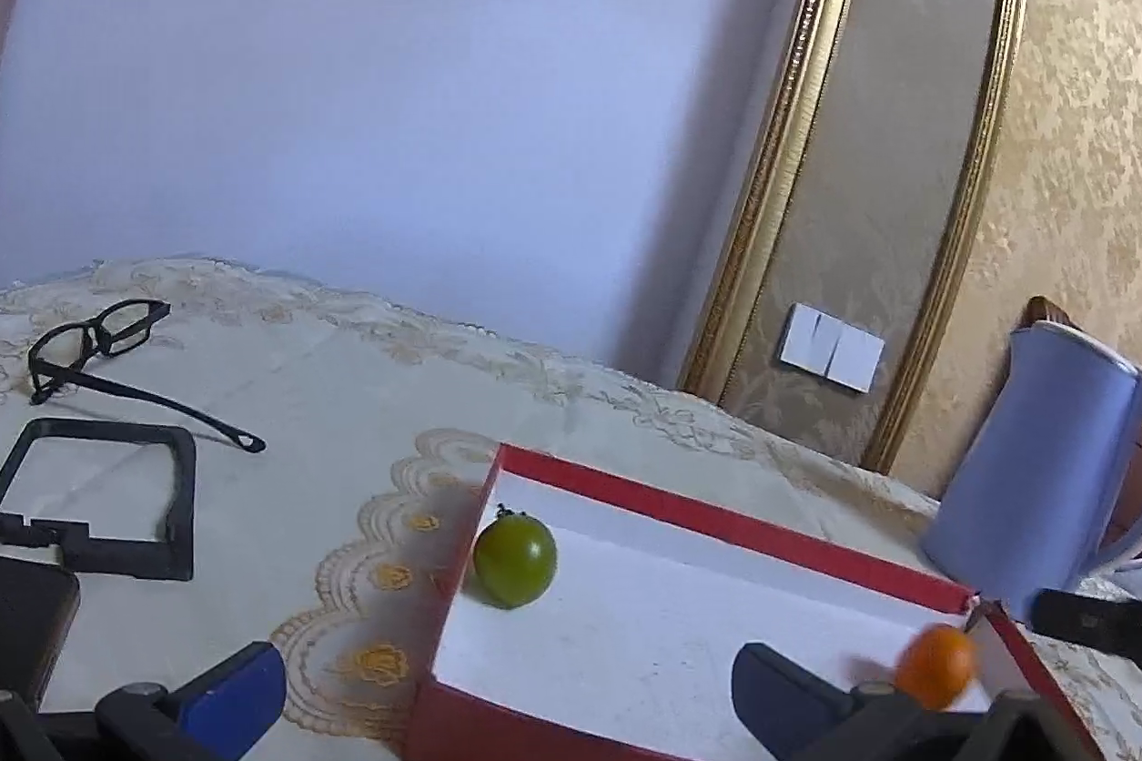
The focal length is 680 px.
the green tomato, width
0.035 m
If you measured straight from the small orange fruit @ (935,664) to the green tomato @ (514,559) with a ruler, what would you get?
0.183 m
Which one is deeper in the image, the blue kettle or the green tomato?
The blue kettle
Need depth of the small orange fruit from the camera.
0.235 m
